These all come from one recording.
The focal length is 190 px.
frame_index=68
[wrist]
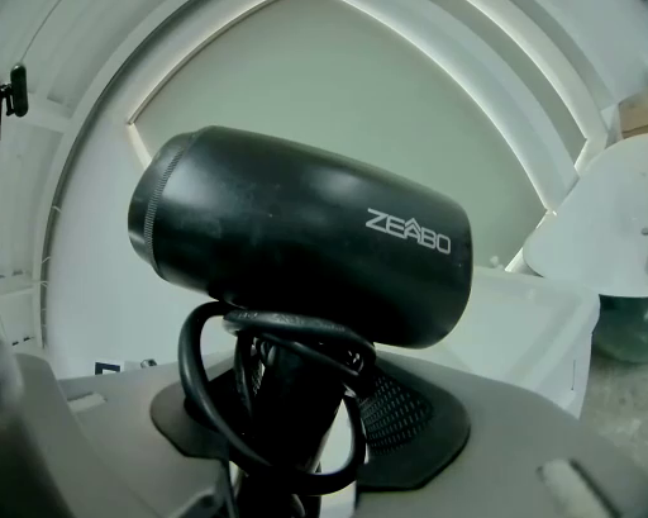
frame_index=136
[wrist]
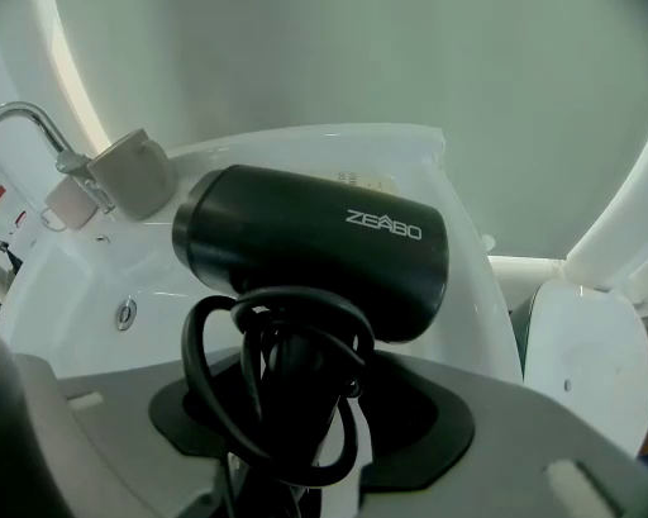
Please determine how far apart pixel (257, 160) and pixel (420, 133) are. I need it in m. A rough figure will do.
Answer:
~0.18 m
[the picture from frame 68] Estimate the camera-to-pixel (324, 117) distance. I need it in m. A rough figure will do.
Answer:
Estimated at 0.73 m.
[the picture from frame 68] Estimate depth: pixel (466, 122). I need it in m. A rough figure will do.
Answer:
0.70 m or so.
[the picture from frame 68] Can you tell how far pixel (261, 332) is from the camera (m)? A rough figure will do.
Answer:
The camera is 0.07 m from pixel (261, 332).
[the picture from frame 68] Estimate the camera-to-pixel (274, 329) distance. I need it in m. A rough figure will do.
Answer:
Approximately 0.07 m.
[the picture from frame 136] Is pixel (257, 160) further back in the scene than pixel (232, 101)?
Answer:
Nope.
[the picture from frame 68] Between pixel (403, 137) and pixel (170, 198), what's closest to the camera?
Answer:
That's pixel (170, 198).
